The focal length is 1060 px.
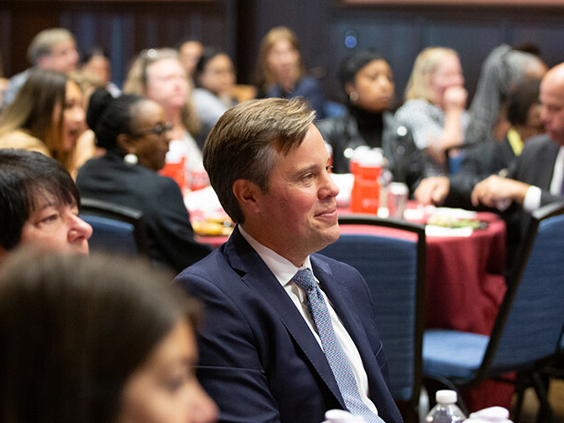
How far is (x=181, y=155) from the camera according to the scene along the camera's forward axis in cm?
508

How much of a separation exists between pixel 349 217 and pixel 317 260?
35.0 inches

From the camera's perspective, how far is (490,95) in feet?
22.7

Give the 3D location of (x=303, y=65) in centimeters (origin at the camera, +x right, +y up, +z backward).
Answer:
(18, 127, -918)

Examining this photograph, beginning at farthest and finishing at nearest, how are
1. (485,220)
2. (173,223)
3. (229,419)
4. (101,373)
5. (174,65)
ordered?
(174,65), (485,220), (173,223), (229,419), (101,373)

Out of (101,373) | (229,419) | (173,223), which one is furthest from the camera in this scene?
(173,223)

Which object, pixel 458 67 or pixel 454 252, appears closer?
pixel 454 252

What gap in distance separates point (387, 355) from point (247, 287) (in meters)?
1.30

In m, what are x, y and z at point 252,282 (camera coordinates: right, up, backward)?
(-0.06, -0.14, -2.14)

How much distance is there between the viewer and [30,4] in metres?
11.2

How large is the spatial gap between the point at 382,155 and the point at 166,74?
1.24m

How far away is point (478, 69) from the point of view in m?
9.71

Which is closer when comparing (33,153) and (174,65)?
(33,153)

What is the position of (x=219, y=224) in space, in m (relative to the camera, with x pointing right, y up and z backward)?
(-0.24, -0.05, -4.16)

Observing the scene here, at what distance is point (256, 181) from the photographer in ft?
7.34

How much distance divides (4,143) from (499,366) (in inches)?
75.7

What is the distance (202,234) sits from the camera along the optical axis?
4035mm

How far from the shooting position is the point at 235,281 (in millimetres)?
2125

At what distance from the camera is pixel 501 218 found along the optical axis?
472cm

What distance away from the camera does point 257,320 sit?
2.10 metres

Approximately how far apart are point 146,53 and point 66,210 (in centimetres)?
444

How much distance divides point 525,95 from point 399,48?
4623mm

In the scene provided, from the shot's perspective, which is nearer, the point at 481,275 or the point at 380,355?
the point at 380,355
